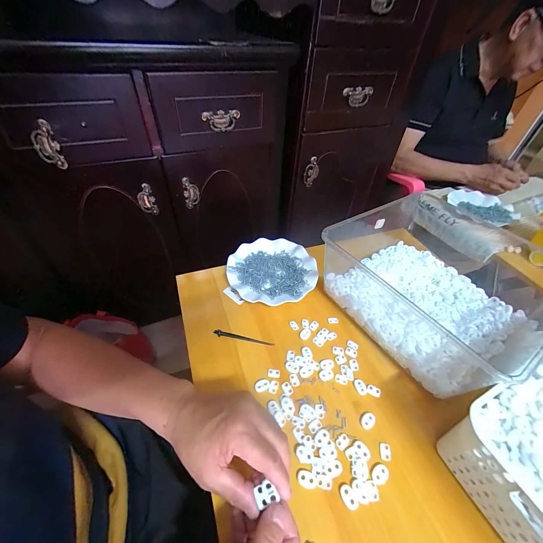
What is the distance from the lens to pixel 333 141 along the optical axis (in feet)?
2.370

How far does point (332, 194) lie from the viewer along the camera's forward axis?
83.3 centimetres

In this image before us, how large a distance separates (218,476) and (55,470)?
7.44 inches

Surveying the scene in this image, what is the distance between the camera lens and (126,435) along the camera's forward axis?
37.7cm

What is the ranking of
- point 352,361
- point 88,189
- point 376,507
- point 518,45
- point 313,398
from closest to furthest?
point 376,507 → point 313,398 → point 352,361 → point 88,189 → point 518,45

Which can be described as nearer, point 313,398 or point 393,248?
point 313,398

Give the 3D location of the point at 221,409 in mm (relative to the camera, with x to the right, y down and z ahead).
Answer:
(-51, 140, 261)

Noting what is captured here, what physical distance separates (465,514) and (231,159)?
77.3 cm

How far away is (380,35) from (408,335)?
669 mm

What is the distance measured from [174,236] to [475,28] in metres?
1.222

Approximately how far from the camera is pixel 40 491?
0.253 metres

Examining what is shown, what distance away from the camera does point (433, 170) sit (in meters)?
0.897

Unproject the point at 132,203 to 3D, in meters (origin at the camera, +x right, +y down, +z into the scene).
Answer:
(-0.358, -0.175, 0.659)

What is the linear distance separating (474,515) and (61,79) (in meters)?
0.874

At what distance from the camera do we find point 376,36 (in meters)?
0.589

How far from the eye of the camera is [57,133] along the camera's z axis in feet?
1.626

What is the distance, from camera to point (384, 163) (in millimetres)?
825

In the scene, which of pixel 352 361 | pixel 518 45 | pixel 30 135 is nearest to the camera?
pixel 352 361

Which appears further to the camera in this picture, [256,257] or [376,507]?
[256,257]

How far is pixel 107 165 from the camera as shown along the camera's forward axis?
0.575 meters

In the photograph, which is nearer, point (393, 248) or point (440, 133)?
point (393, 248)

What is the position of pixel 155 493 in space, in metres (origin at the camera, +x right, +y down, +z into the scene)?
(-0.153, 0.293, 0.338)

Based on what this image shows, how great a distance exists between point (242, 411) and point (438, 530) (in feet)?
0.865
